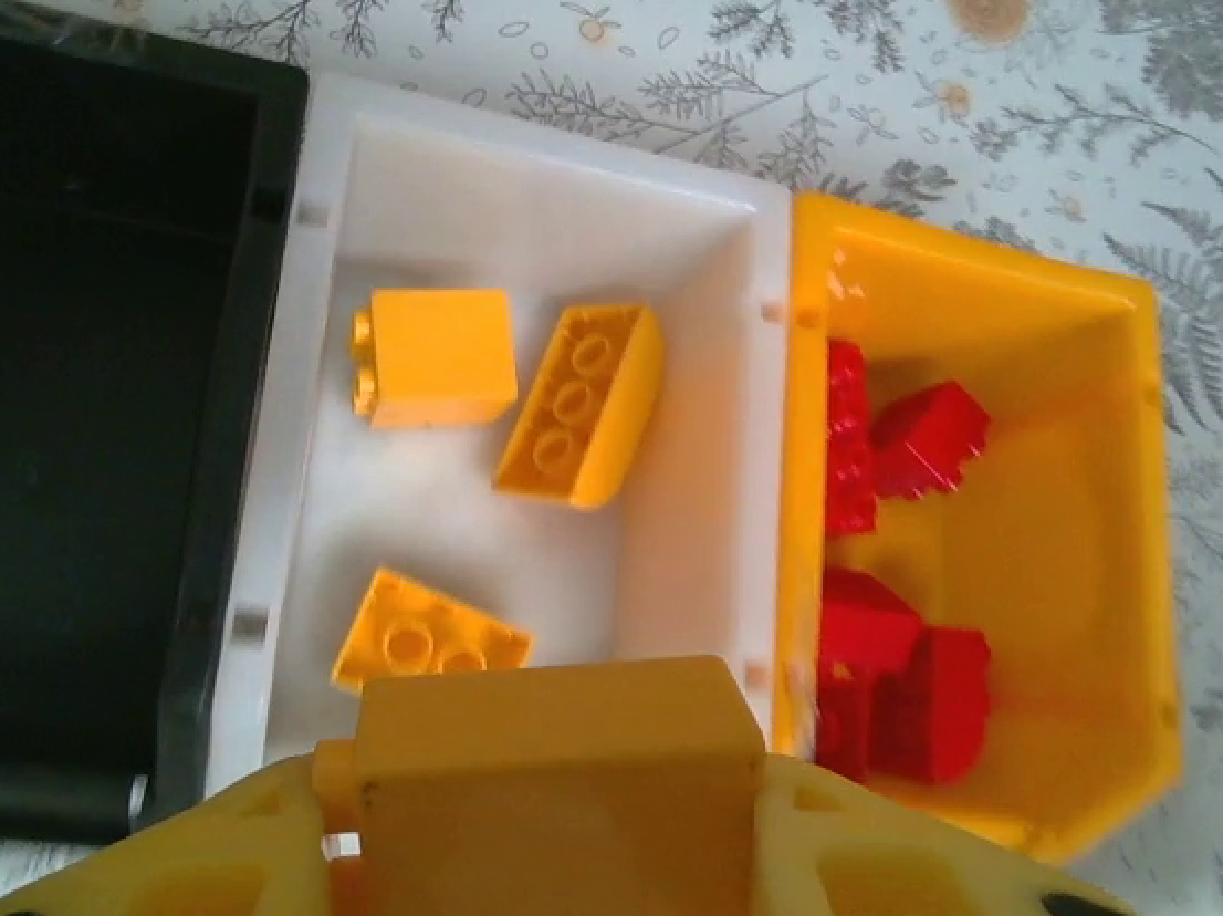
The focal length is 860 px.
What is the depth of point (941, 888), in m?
0.07
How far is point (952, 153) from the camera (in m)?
0.34
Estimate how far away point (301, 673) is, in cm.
24.3
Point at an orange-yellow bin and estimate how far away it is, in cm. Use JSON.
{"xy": [1042, 556], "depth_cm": 26.2}
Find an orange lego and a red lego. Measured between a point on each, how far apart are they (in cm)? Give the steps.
Orange lego: pixel (434, 352), depth ≈ 23.5 cm
Red lego: pixel (929, 430), depth ≈ 27.3 cm
Offset in the image plane ≈ 15.5 cm
Depth offset = 27.3 - 23.5 = 3.8 cm
Distance = sqrt(offset in the image plane^2 + depth offset^2) = sqrt(15.5^2 + 3.8^2) = 16.0 cm
